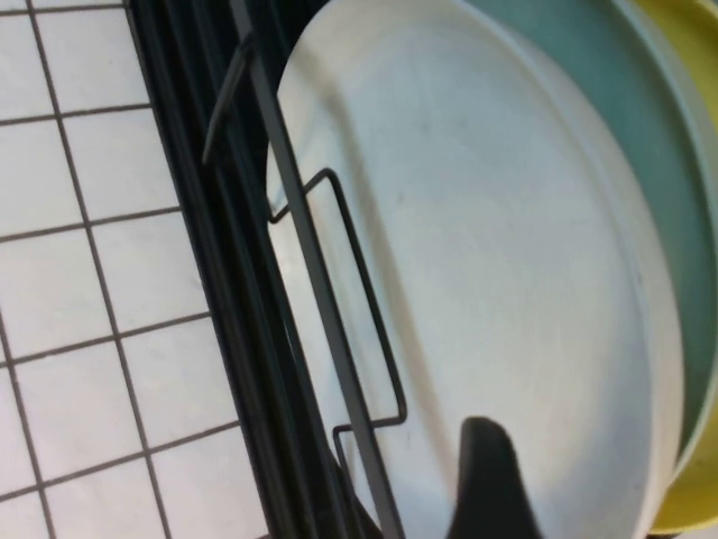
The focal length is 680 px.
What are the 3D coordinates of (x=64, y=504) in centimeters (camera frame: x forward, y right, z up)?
(25.9, -10.8, -8.6)

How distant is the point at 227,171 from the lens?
0.990 ft

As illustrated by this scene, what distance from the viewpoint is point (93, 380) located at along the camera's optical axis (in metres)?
0.275

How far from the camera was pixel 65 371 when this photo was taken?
0.271 m

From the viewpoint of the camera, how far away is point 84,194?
0.293 m

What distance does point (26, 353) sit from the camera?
26.8 centimetres

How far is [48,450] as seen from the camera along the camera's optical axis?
0.262m

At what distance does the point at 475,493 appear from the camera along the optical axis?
88mm

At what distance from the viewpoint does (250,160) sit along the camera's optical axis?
30.5cm

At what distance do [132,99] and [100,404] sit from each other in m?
0.138

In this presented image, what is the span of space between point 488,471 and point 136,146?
25.7 centimetres

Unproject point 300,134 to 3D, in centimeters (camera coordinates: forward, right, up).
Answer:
(27.0, -2.0, 5.7)

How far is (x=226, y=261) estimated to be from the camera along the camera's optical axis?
0.978 feet

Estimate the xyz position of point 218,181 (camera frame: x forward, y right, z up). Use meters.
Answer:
(0.301, -0.058, 0.043)
